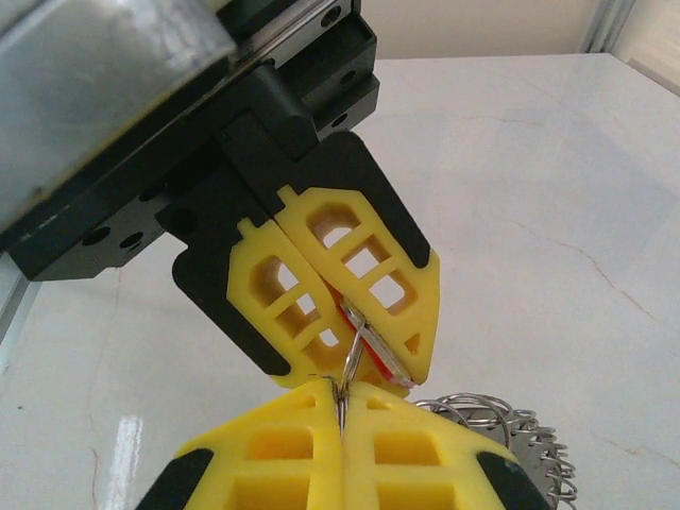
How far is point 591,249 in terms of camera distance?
33.3 cm

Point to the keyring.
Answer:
(523, 444)

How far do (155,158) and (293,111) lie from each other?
0.102 feet

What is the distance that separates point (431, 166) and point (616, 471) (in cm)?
28.3

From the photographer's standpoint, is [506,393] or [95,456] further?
[506,393]

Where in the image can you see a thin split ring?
(351, 356)

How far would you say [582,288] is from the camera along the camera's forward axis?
0.996 ft

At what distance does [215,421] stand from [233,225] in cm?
17.0

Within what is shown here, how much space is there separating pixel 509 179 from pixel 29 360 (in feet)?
1.33

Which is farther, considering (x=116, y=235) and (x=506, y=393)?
(x=506, y=393)

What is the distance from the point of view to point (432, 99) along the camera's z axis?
1.682 feet

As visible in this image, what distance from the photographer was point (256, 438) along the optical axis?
6.9cm

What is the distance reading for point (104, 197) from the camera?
3.48 inches

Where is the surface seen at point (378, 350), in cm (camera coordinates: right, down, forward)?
(1.1, 2.5, 10.8)

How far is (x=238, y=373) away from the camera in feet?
0.82

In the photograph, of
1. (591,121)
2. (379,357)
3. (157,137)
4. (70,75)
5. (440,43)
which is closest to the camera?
(70,75)

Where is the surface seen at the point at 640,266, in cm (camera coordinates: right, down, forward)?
(23.4, 0.9, 32.1)

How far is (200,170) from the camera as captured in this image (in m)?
0.10

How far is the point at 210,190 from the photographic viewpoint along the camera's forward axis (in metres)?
0.10
